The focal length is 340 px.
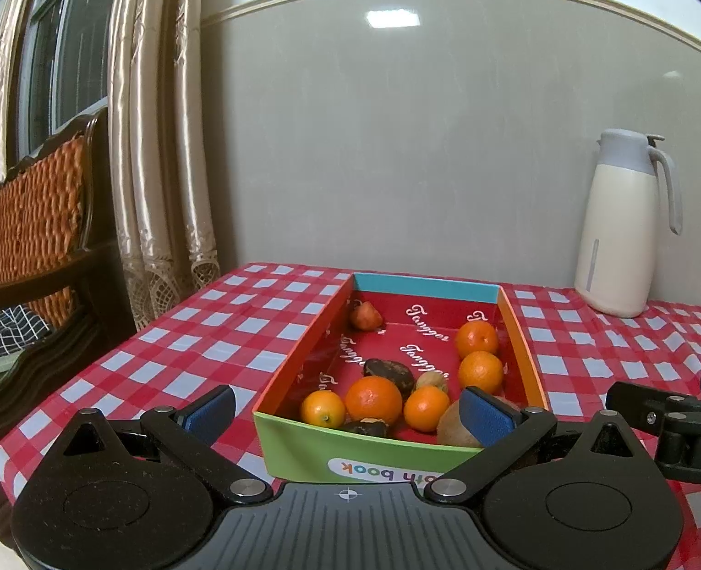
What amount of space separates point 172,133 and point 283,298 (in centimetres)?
40.8

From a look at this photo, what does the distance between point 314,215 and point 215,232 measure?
23.3cm

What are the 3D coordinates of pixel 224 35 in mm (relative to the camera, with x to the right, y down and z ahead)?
(-255, -518, 534)

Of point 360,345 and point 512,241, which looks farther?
point 512,241

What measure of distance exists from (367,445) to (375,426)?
0.139ft

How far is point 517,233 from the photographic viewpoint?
524 millimetres

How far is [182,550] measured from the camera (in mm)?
37

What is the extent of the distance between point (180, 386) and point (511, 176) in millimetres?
544

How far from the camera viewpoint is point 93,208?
585 mm

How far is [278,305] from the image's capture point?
44.2 cm

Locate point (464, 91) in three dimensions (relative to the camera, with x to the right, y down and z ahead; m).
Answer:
(0.184, -0.317, 0.472)

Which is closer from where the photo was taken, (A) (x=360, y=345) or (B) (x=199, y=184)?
(A) (x=360, y=345)

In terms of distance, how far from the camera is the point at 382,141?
0.540 metres

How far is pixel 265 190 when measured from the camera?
628 mm

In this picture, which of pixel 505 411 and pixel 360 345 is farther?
pixel 360 345

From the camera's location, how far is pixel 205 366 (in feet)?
1.016

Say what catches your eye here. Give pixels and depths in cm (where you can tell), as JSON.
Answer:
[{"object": "colourful cardboard box", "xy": [394, 461], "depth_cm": 15.5}, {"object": "dark avocado", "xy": [388, 371], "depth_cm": 25.5}, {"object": "wooden wicker chair", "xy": [32, 227]}, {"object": "small red fruit", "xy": [364, 315], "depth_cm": 36.2}, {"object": "brown kiwi", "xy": [454, 428]}, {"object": "cream thermos jug", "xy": [624, 227], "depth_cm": 34.5}]

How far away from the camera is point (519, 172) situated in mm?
491
